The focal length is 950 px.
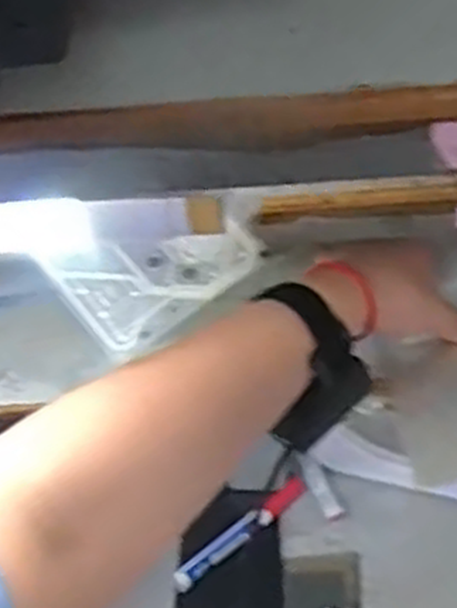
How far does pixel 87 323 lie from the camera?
0.489m

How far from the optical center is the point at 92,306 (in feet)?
1.623

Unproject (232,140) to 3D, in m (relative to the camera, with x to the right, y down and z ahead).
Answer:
(0.001, -0.051, 0.293)

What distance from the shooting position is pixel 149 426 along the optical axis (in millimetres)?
474

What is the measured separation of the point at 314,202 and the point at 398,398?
192 millimetres

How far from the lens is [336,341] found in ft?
1.848

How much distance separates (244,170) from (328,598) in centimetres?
59.6

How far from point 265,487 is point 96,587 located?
1.501ft

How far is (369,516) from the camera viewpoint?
2.796 feet

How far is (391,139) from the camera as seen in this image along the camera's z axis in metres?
0.293

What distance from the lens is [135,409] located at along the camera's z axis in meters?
0.472

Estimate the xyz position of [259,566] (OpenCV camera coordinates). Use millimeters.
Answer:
(29, 228, 843)

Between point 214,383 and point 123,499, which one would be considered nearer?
point 123,499

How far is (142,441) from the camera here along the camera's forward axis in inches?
18.40

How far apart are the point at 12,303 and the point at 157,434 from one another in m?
0.290

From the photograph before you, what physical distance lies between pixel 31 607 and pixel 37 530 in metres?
0.029

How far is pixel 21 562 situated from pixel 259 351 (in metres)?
0.177

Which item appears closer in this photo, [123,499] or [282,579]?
[123,499]

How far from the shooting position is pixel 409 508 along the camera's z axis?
853 mm

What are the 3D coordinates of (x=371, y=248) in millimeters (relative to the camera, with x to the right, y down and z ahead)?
(88, -34, 575)

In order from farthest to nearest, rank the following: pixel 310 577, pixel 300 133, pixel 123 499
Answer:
pixel 310 577, pixel 123 499, pixel 300 133

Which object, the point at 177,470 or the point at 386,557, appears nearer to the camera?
the point at 177,470

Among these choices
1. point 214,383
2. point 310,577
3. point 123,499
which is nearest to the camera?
point 123,499
